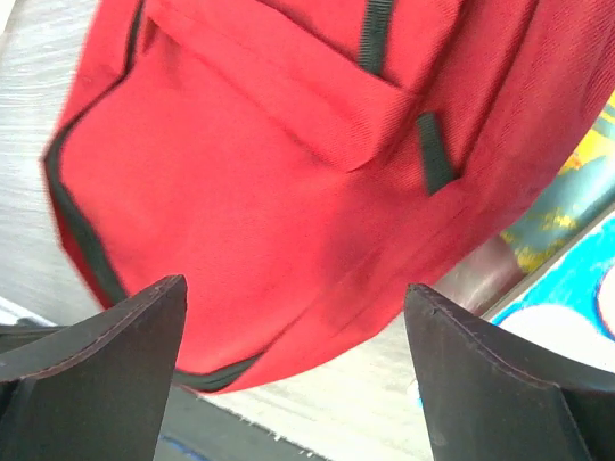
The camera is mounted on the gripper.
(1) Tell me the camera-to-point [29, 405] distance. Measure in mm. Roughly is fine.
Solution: 64 mm
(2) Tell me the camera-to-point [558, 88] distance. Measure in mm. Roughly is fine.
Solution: 161 mm
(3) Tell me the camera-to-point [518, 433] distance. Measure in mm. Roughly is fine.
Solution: 72 mm
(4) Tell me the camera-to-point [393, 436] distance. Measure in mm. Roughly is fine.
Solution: 281 mm
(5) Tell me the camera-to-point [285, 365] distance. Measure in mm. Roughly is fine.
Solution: 222 mm
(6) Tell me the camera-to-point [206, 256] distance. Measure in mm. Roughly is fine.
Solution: 271 mm
